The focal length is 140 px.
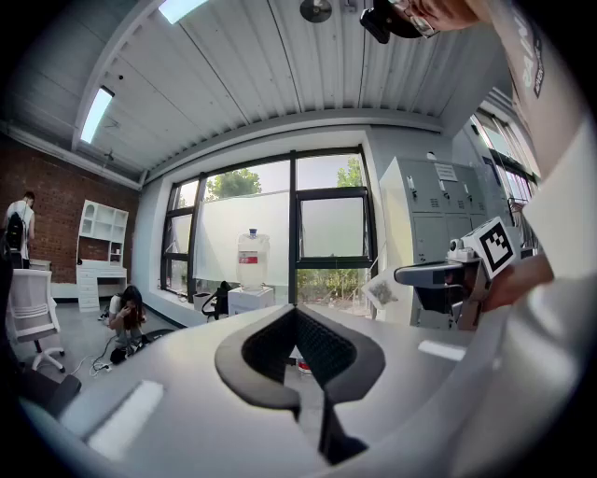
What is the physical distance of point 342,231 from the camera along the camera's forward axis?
1662 mm

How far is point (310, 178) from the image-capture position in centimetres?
182.9

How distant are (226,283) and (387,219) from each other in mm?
1959

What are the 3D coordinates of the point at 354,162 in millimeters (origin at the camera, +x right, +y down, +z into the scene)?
(786, -1021, 1742)

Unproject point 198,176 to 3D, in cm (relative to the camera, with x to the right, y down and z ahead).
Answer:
(-190.6, -115.4, 227.4)

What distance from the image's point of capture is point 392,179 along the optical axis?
3.293 ft

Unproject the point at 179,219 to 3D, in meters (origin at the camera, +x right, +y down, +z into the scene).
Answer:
(-2.355, -0.337, 2.337)

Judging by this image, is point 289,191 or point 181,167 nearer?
point 289,191

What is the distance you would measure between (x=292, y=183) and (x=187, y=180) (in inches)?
91.00

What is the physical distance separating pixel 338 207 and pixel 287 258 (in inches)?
35.09

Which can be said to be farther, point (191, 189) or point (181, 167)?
point (191, 189)

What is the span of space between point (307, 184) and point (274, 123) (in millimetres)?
931

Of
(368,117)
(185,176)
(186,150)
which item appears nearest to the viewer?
(368,117)

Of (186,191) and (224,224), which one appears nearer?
(224,224)

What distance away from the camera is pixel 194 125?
1455 millimetres

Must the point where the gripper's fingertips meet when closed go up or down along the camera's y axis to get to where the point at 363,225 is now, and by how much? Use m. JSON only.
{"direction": "up", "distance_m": 0.191}

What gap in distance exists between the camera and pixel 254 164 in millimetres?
2026

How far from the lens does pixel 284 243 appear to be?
1.773 metres

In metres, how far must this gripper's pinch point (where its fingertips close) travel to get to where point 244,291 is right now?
1.141

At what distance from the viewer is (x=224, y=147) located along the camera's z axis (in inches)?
70.60

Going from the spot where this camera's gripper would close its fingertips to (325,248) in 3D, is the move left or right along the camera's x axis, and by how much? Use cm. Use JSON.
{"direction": "right", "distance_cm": 32.9}

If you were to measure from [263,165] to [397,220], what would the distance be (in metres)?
1.954

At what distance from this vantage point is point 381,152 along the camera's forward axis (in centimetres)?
134.2

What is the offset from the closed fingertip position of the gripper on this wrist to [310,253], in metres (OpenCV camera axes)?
(0.151, 0.151, 1.588)

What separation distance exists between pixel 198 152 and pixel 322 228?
7.486 feet

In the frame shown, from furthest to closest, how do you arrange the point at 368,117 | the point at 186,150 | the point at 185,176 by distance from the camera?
the point at 185,176 → the point at 186,150 → the point at 368,117

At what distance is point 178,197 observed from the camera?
7.940ft
